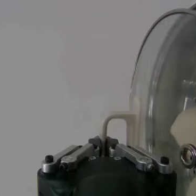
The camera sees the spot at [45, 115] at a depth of 49.2 centimeters.
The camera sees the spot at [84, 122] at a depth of 49.4 centimeters.
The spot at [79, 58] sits 48.4 centimeters from the camera.
